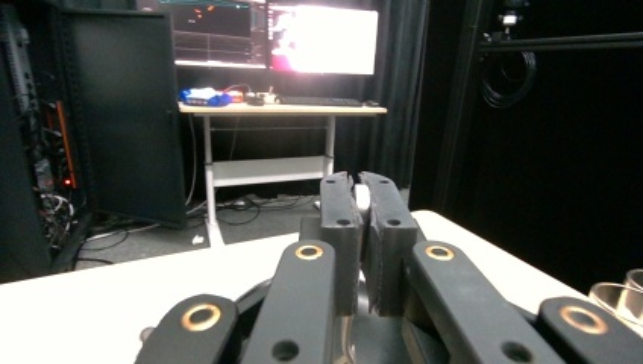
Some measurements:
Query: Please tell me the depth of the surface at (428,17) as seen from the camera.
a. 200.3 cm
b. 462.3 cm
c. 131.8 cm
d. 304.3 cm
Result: c
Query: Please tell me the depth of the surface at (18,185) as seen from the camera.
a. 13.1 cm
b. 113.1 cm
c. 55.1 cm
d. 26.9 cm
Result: b
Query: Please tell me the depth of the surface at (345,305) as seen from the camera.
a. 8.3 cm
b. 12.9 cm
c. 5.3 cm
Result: a
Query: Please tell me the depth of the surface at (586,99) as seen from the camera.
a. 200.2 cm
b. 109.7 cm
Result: b
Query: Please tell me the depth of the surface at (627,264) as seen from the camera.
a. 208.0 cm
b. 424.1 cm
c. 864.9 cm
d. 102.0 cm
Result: d
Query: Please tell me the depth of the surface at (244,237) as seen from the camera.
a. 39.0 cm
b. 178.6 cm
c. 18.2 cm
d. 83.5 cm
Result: b
